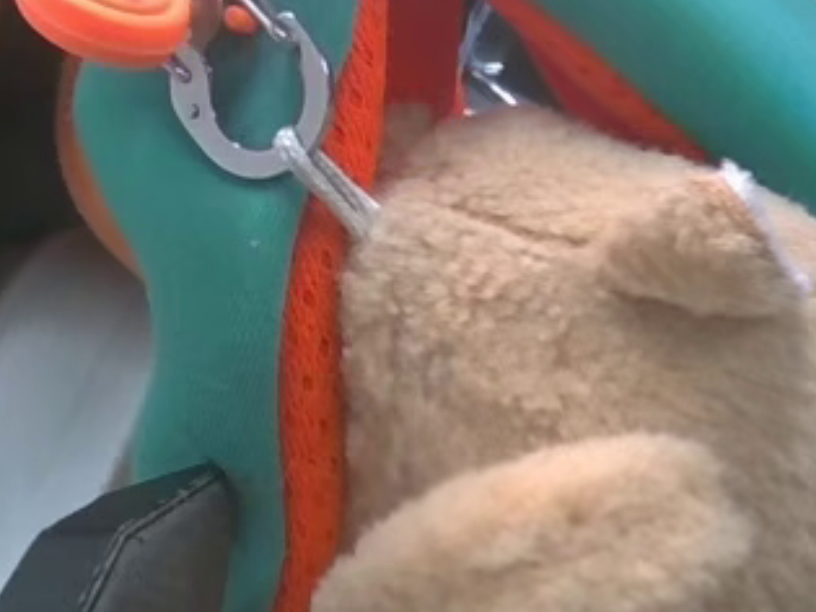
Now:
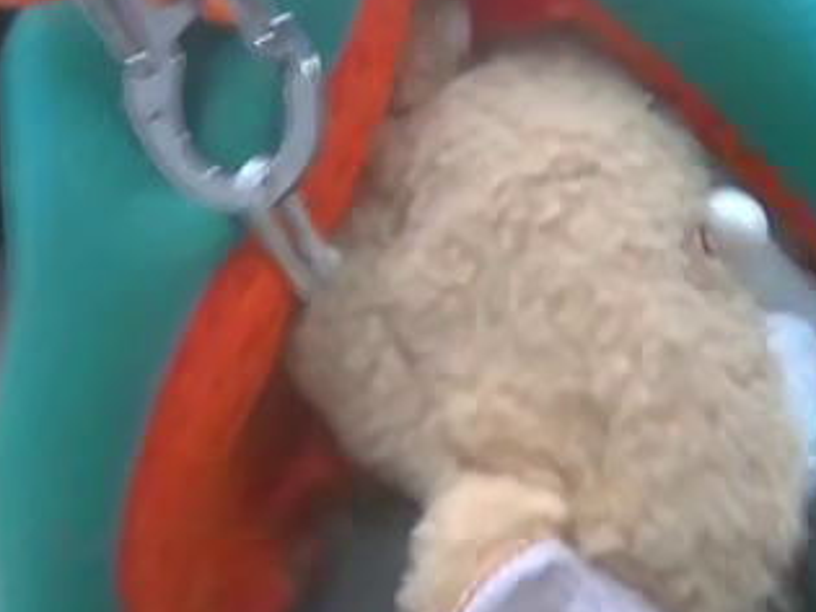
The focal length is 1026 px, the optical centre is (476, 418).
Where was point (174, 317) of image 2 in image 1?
moved
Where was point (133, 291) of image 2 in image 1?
moved
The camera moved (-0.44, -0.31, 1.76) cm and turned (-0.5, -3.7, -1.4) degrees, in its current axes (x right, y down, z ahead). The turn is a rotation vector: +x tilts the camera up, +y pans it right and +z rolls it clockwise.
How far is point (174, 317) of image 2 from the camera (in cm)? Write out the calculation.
Same point in image 1: it moved, so can't triangulate
Depth ≈ 7.3 cm
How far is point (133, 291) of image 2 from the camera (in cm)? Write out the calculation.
Same point in image 1: it moved, so can't triangulate
Depth ≈ 7.1 cm
